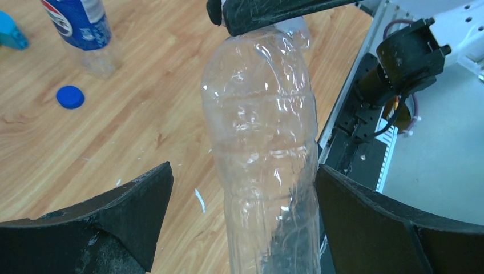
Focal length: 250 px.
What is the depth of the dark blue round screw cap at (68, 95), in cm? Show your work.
Physical span ≈ 3.3 cm
Edge pixels: (64, 86), (75, 108)
Apparent span = √((75 − 64)² + (108 − 86)²) = 25 px
Depth = focal length × physical span / apparent span = 250 × 3.3 / 25 = 33.0 cm
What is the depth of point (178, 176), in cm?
33.4
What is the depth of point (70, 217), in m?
0.068
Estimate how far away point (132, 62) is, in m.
0.374
